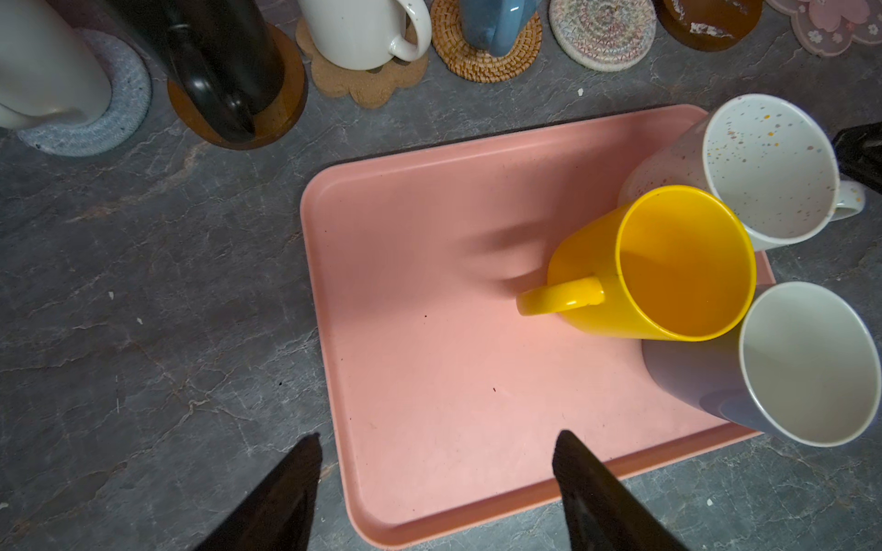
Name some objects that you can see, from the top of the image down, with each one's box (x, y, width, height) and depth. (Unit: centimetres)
1. white mug: [299, 0, 132, 70]; 23.5 cm
2. flower-shaped cork coaster: [430, 0, 112, 83]; 28.5 cm
3. black mug: [102, 0, 182, 143]; 20.3 cm
4. flower-shaped cork coaster: [549, 0, 107, 72]; 29.9 cm
5. flower-shaped cork coaster: [295, 17, 134, 92]; 27.3 cm
6. brown wooden coaster: [167, 25, 140, 125]; 25.7 cm
7. gray stone coaster: [17, 29, 135, 128]; 25.7 cm
8. white speckled mug: [619, 94, 246, 157]; 21.8 cm
9. pink tray: [301, 105, 456, 444]; 24.2 cm
10. yellow mug: [517, 186, 239, 155]; 21.4 cm

